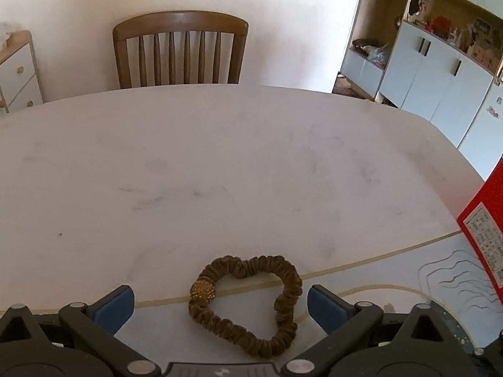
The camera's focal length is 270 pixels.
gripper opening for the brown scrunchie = 0.06 m
